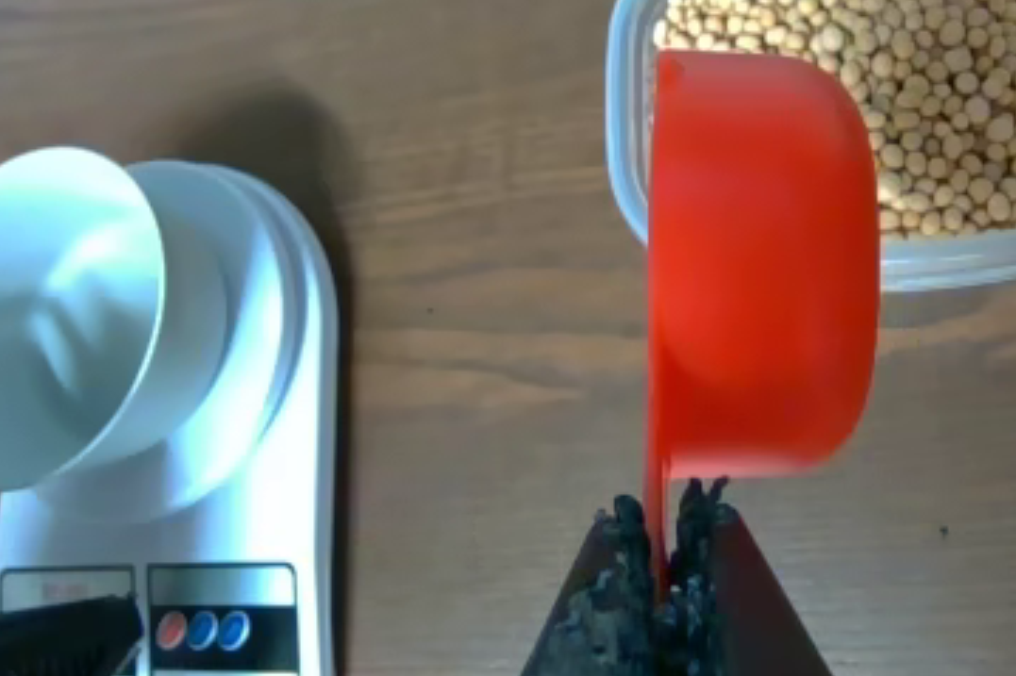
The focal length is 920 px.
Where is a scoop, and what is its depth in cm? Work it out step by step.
Location: (765, 224)
Edges: (650, 297), (879, 302)
Apparent span = sqrt((879 - 650)^2 + (302 - 297)^2) = 229 px
Physical span: about 2.4 cm
Depth = focal length * physical span / apparent span = 920 * 2.4 / 229 = 9.6 cm
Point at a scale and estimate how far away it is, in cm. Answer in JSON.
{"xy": [191, 527], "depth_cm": 34.7}
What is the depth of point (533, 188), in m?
0.36
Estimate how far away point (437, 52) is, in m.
0.39
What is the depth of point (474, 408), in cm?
35.0
